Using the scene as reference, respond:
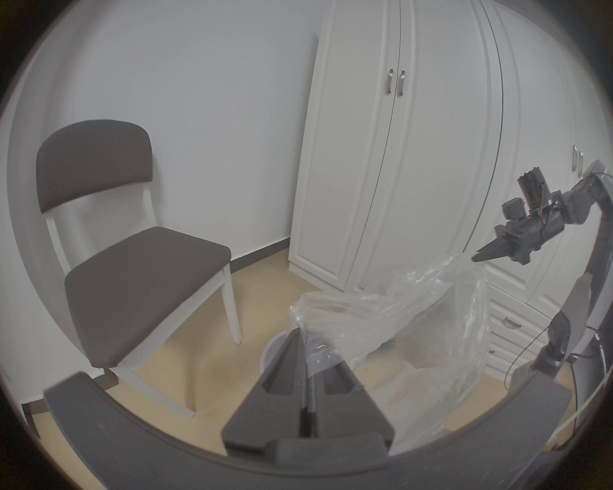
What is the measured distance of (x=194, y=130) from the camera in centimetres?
49.7

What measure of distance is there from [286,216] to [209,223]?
0.574m

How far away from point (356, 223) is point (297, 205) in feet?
1.110

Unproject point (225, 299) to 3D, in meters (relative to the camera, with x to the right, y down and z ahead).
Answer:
(-0.247, 0.164, 0.462)

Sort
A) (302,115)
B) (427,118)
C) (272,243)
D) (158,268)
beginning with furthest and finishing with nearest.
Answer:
(272,243)
(302,115)
(427,118)
(158,268)

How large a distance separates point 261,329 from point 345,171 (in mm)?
777

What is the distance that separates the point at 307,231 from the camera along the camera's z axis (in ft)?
2.900

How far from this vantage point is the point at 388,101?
0.453 meters

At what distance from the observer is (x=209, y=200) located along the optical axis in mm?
688

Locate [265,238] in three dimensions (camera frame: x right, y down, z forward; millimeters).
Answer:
(-281, -46, 1112)

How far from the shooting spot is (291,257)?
102.3 centimetres

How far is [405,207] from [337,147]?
14.82 inches

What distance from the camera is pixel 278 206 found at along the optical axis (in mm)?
1089

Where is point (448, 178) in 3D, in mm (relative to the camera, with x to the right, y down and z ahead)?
(484, -228, 429)

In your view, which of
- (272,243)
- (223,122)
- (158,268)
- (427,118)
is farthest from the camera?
(272,243)

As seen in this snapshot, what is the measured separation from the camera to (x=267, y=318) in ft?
2.386

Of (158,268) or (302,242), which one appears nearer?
(158,268)

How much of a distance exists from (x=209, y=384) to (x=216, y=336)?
208 millimetres

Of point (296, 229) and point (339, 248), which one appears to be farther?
point (296, 229)

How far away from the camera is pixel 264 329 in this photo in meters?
0.673

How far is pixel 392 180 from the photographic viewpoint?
1.818 ft

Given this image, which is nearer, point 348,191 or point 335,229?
point 348,191

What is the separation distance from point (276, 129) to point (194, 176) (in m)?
0.513
